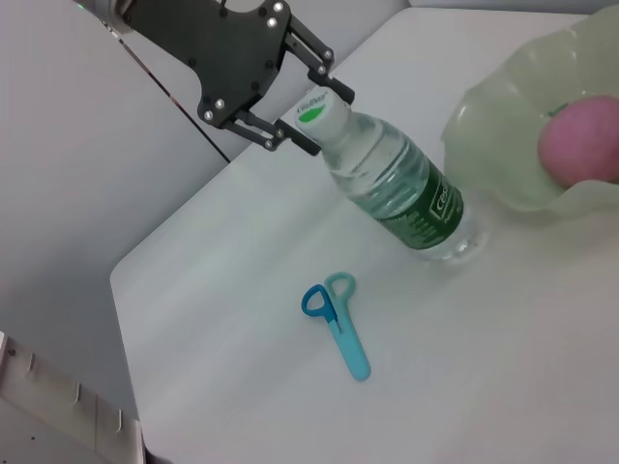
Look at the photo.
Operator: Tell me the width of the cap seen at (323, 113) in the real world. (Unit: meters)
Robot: 0.031 meters
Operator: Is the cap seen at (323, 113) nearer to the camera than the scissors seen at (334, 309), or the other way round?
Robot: the cap
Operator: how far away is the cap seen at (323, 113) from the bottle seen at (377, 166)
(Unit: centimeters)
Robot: 5.2 centimeters
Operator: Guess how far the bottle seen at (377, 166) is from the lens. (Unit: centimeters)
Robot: 38.7 centimeters
